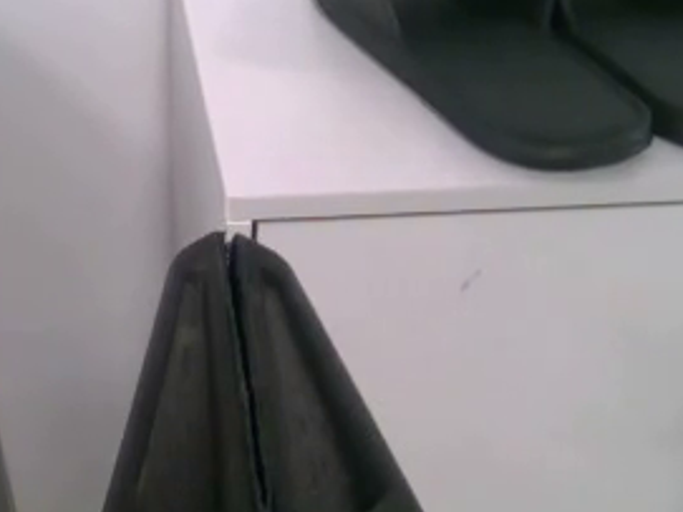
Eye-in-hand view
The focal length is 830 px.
How far does the surface at column 13, row 127 lie from the point of view of this shot (cm)? Digits only. 51
Can the camera see the black slippers right now? Yes or no? Yes.
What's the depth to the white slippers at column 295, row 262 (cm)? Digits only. Not in this picture.
